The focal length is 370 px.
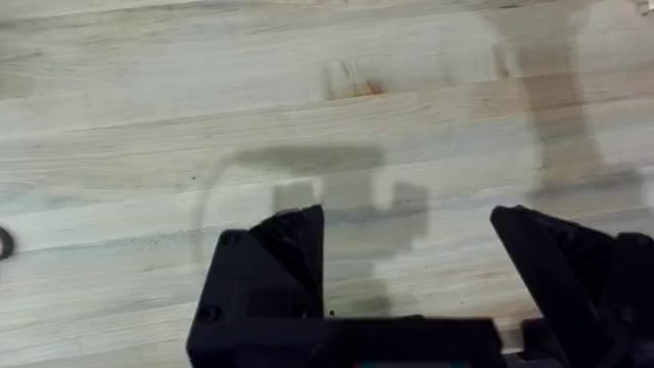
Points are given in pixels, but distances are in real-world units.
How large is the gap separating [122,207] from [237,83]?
0.209 meters

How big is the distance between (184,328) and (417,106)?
0.408 metres

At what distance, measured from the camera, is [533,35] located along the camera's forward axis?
481 mm

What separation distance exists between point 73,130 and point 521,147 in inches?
22.23

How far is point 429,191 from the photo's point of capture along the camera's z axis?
0.480 metres

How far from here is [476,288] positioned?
0.488m

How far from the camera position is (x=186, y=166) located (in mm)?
462

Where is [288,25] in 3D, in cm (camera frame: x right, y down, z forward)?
(-4.4, -20.2, 46.3)

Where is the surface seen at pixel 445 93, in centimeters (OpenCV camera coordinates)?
(15.5, -12.1, 47.7)

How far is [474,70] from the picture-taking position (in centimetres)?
47.8

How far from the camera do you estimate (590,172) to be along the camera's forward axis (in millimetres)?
491

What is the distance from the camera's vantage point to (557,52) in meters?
0.483

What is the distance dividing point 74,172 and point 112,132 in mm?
68

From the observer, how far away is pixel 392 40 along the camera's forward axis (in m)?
0.471

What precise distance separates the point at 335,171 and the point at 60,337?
0.400 meters

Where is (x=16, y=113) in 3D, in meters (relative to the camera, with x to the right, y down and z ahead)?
(-0.371, -0.089, 0.449)

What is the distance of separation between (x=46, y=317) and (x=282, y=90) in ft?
1.330

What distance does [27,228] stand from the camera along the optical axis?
1.492ft
